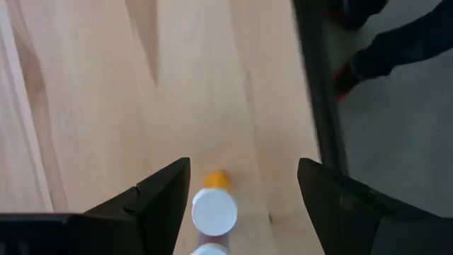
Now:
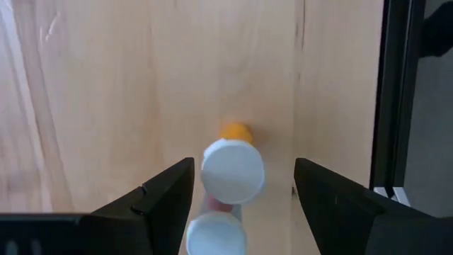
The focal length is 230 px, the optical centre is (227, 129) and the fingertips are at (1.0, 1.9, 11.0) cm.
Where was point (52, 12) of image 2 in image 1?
[62, 108]
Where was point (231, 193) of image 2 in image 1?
[216, 228]
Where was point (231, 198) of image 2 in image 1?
[216, 232]
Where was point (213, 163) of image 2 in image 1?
[199, 209]
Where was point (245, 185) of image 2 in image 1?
[225, 221]
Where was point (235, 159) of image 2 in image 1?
[214, 203]
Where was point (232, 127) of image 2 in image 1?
[212, 174]
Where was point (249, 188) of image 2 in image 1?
[228, 223]
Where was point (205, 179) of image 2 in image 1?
[196, 221]
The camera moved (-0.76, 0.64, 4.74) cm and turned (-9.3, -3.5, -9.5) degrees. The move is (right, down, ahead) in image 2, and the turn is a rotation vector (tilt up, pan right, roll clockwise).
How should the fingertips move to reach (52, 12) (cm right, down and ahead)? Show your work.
Same point in image 1: (62, 108)
Lens distortion: small
With the camera's turn undone = (62, 108) rotated by (9.3, 3.5, 9.5) degrees = (85, 45)
Disparity in x = 85 − 52 = 33 px
Pixels from centre = 85 − 227 = -142 px
Depth = (focal length × move right − pixels from centre × move ahead) / disparity = (230 × (-0.76) − (-142) × 4.74) / 33 = (-174.8 − (-673.08)) / 33 = 498.28 / 33 = 15.1 cm
Right of the camera ≈ -11.7 cm
Down from the camera ≈ -7.8 cm
Offset = (right, down, depth) − fingertips = (-11.7, -7.8, 15.1) − (1.0, 1.9, 11.0) = (-12.7, -9.7, 4.1) cm
If I closed now, would that point be between the fingertips? no
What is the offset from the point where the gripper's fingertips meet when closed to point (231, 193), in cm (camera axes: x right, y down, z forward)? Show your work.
Same point in image 1: (216, 228)
Lens distortion: small
With the camera's turn undone = (216, 228) rotated by (9.3, 3.5, 9.5) degrees = (218, 184)
Disparity in x = 218 − 231 = -13 px
Pixels from centre = 218 − 227 = -9 px
Depth = (focal length × move right − pixels from centre × move ahead) / disparity = (230 × (-0.76) − (-9) × 4.74) / (-13) = (-174.8 − (-42.66)) / (-13) = -132.14 / (-13) = 10.2 cm
Right of the camera = (x − centre x) × depth / focal length = (231 − 227) × 10.2 / 230 = 0.2 cm
Down from the camera = (y − centre y) × depth / focal length = (193 − 129) × 10.2 / 230 = 2.8 cm
Offset = (right, down, depth) − fingertips = (0.2, 2.8, 10.2) − (1.0, 1.9, 11.0) = (-0.8, 0.9, -0.8) cm
If I closed now, would that point be between the fingertips? yes
